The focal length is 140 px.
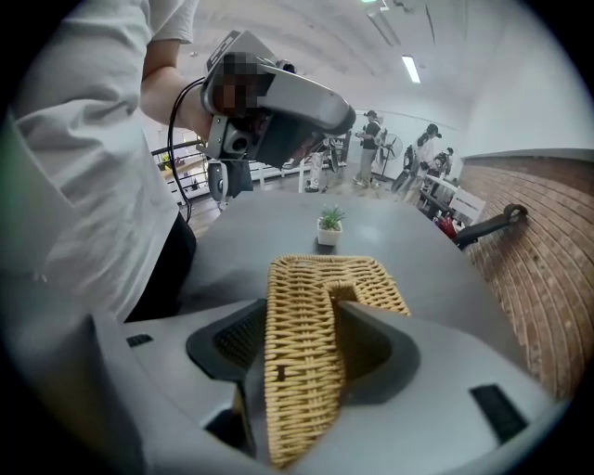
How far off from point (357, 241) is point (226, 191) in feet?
5.214

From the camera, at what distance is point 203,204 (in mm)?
2167

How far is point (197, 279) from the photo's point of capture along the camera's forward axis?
22.6cm

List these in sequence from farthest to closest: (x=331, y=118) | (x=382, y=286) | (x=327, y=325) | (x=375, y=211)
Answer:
(x=375, y=211) > (x=382, y=286) > (x=327, y=325) > (x=331, y=118)

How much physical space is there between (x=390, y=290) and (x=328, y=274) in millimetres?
67

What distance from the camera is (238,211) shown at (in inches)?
16.68

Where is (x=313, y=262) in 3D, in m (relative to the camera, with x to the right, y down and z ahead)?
(0.014, 0.031, 0.151)

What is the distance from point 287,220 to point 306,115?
1.049 feet

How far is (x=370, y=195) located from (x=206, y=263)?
314.4 centimetres

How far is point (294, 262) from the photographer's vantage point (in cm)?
14.9

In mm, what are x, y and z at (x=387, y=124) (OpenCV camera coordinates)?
(2593, -3237, 3152)

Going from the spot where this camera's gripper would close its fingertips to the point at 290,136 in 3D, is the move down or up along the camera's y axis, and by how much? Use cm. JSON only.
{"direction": "up", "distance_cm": 15.1}

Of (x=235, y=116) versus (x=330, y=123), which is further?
(x=235, y=116)

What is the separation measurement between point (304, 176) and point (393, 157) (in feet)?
9.424

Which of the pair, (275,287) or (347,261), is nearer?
(275,287)

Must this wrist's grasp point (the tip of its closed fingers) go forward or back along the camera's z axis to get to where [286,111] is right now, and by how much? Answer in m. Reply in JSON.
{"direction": "back", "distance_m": 0.019}

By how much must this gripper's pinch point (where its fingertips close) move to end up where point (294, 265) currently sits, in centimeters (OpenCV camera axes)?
(0.1, -1.9, 3.9)

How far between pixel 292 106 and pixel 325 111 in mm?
25

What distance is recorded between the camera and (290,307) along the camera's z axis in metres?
0.108

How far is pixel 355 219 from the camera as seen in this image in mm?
423

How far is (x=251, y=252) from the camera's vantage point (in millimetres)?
292

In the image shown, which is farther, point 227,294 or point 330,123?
point 227,294

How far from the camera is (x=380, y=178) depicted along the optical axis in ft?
13.035

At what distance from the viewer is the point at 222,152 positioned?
140 mm

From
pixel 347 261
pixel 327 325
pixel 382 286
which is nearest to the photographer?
pixel 327 325

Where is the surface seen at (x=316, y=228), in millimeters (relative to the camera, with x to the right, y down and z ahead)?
(44, -12, 372)

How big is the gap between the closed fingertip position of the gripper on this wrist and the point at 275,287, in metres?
0.023
